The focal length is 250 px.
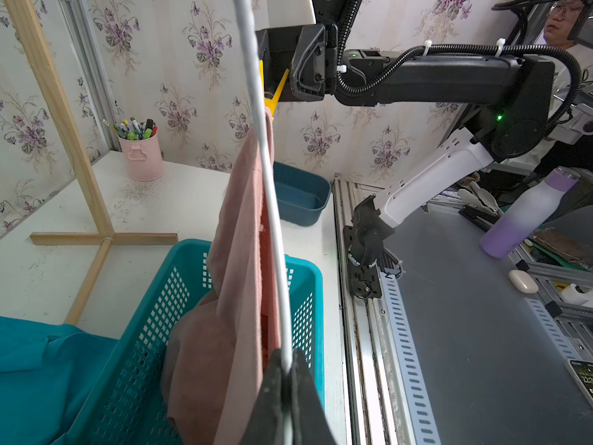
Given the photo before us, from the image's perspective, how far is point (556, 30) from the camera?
49.4cm

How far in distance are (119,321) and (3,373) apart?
0.443 ft

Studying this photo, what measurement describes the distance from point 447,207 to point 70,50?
3.820 feet

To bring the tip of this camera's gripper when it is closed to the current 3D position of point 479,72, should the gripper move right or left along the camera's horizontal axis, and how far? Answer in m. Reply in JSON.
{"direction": "right", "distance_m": 0.240}

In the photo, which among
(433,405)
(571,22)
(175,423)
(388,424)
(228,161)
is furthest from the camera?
(228,161)

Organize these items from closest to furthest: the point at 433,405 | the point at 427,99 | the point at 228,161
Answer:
the point at 427,99 → the point at 433,405 → the point at 228,161

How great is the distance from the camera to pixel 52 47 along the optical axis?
56.2 cm

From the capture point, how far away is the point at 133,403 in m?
0.32

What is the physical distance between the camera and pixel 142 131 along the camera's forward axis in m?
0.62

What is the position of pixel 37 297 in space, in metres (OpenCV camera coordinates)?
(-0.454, 0.122, 0.424)

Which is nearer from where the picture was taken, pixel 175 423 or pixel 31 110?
pixel 175 423

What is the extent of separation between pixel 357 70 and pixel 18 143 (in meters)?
0.72

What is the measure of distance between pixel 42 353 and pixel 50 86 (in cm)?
35.0

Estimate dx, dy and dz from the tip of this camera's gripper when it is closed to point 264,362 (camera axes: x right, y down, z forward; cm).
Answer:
(-1.0, 0.3, 0.3)

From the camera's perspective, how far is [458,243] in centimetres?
73.5

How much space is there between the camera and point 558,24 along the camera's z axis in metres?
0.49

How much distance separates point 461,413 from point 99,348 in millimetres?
594

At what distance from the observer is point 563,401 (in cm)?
47.3

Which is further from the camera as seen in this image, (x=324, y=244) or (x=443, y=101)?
(x=324, y=244)

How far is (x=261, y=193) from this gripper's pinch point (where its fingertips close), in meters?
0.06

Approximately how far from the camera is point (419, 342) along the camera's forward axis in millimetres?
501

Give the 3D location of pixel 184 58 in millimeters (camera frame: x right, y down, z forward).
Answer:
(-302, -411, 653)

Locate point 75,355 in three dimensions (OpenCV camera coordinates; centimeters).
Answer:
(-32.8, 18.4, 36.0)

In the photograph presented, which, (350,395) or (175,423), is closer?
(175,423)

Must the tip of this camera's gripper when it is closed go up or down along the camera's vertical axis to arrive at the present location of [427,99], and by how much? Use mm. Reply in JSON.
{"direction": "up", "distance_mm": 213}

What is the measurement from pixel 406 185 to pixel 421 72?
0.19m

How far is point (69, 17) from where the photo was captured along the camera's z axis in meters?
0.57
